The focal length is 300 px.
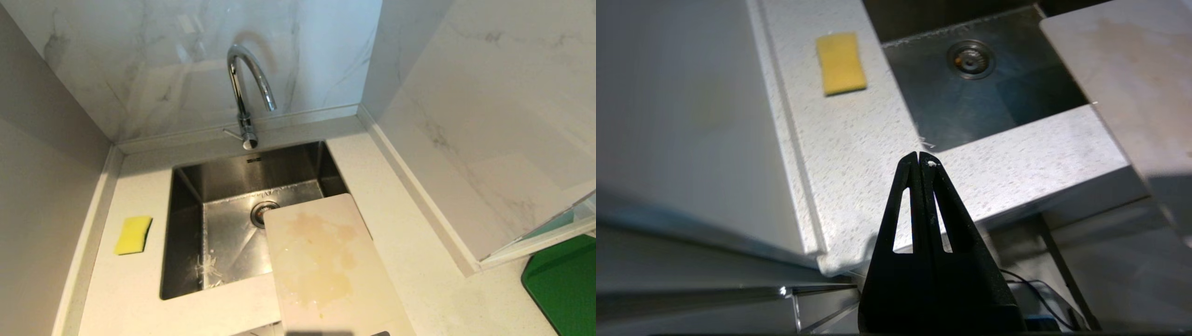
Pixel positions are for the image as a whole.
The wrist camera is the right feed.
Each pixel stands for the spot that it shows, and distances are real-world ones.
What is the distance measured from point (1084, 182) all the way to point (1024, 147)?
8.8 cm

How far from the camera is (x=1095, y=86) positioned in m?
0.445

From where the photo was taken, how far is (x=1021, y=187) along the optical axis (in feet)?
1.274

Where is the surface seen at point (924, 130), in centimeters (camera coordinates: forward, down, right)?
(68.3, -10.0, 6.3)

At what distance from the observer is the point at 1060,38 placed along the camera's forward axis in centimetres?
47.7

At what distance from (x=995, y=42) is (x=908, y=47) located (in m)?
0.221

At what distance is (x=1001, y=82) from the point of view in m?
0.724

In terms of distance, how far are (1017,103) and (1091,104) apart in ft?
0.902

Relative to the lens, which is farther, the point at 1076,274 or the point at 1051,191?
the point at 1076,274

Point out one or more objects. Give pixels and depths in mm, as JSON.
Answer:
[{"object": "sponge", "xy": [841, 63], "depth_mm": 431}]

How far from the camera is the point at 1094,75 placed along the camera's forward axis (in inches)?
17.77

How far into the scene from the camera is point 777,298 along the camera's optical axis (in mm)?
335

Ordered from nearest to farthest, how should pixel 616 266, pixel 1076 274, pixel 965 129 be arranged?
pixel 616 266 → pixel 965 129 → pixel 1076 274

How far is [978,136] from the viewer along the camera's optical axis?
0.669 metres

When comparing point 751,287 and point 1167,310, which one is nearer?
point 751,287

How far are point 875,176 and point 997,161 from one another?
16.0 cm

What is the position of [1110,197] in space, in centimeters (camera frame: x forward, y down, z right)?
(80.0, 6.0, 56.3)

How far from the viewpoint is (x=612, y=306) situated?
0.139 m
